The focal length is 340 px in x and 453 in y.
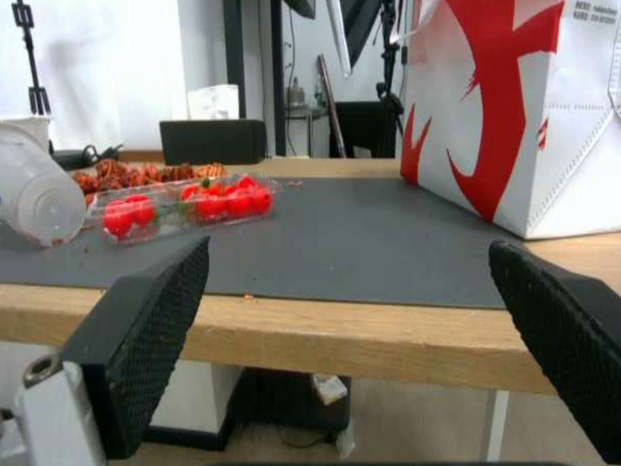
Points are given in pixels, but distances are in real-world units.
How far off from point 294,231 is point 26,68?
3.320 feet

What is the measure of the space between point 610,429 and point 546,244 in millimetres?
305

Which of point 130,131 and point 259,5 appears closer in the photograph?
point 130,131

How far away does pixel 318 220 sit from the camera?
0.41 m

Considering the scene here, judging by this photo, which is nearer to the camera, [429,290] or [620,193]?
[429,290]

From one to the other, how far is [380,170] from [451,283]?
0.45 meters

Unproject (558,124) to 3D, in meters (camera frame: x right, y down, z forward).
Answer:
(0.237, -0.078, 0.312)

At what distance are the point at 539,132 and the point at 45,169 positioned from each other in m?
0.50

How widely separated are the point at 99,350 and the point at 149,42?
3.077 feet

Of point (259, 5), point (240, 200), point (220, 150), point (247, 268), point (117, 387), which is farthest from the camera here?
point (259, 5)

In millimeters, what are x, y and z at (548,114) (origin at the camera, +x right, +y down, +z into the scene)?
(223, -84, 306)

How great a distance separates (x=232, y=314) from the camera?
239 millimetres

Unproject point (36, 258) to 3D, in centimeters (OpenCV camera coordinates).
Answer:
(-27.4, 2.0, 34.1)

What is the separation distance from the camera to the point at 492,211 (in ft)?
1.22

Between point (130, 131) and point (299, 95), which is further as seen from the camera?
point (299, 95)

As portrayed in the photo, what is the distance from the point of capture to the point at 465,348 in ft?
0.64

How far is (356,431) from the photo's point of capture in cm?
125.2

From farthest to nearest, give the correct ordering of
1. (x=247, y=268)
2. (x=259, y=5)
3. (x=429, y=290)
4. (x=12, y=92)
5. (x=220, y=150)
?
(x=259, y=5) → (x=12, y=92) → (x=220, y=150) → (x=247, y=268) → (x=429, y=290)

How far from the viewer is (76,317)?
0.25 meters

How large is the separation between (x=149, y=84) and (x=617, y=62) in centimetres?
93.3

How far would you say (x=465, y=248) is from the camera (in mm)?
314

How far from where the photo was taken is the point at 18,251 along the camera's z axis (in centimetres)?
35.6

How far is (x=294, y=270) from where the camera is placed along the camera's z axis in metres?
0.29
